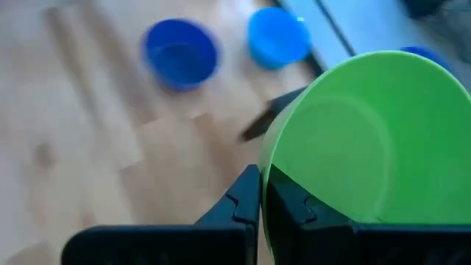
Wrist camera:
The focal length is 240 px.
The small blue plastic bowl at [180, 52] is roughly 10.8 centimeters across.
The camera is separated from the small blue plastic bowl at [180, 52] by 41.2 centimeters.
